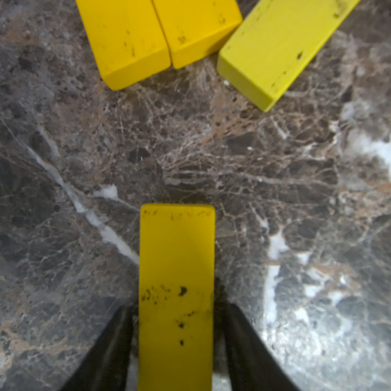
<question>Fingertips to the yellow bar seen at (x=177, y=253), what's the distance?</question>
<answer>It measures 0.029 m.</answer>
